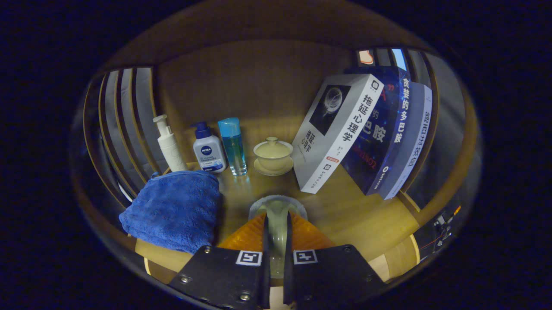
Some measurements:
* **range to the folded blue towel near 174,209 (m):** 0.145
* **the wooden countertop near 345,211 vs the dark blue cap near 203,132 nearer:** wooden countertop
* **nearer to lens (the saucer near 274,173 / the surface at 170,204):** surface at 170,204
* **estimated depth of the surface at 335,75 (m):** 0.233
* **depth margin the wooden back panel near 259,82 over the white pump bottle near 168,146 (m):** 0.037
* **real distance the folded blue towel near 174,209 to the dark blue cap near 203,132 (m):** 0.180
